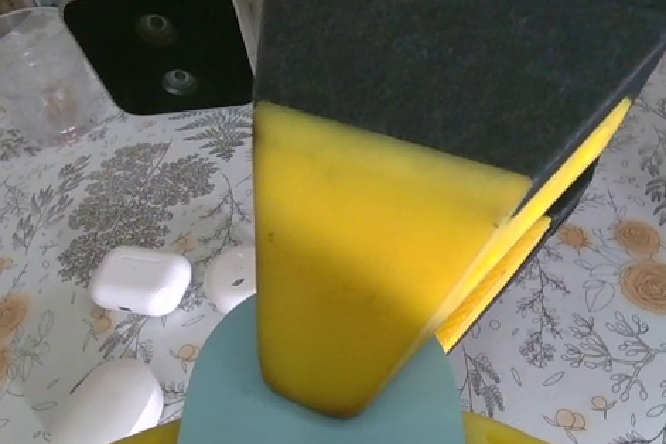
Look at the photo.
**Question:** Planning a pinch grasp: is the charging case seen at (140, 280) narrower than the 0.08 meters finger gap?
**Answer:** Yes

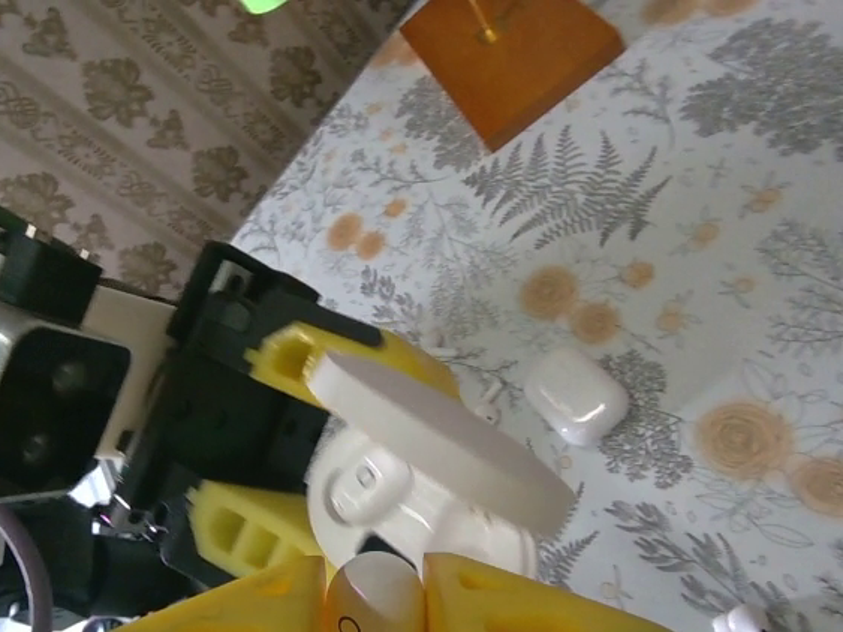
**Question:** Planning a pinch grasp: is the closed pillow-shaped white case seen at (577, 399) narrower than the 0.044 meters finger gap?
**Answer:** No

